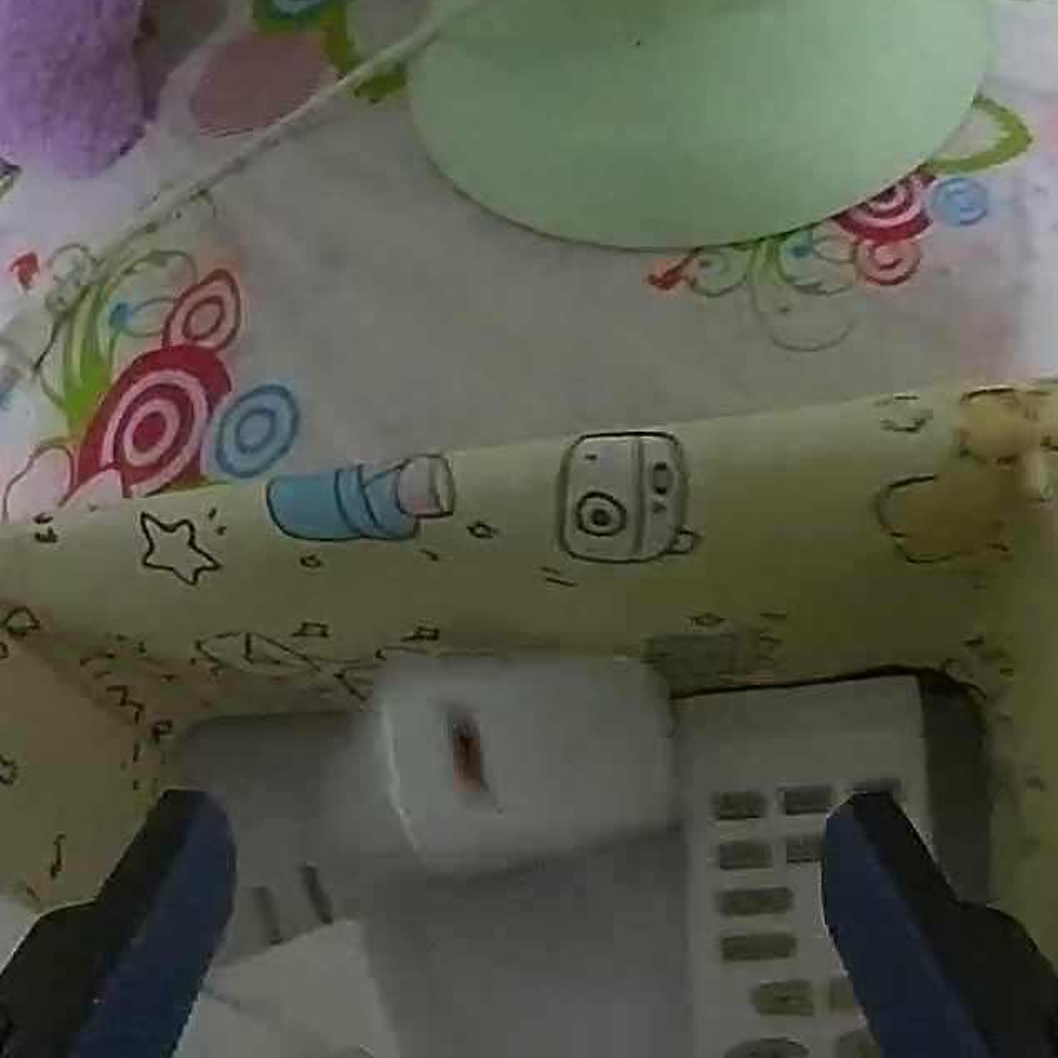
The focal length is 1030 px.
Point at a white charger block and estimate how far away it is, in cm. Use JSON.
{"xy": [519, 765], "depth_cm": 15.4}
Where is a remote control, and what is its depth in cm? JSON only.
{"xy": [810, 990], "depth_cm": 15.6}
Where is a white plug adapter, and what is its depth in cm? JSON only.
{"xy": [319, 1007], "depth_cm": 17.0}
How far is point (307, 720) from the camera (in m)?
0.219
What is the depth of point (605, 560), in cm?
13.6
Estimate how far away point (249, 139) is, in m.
0.315
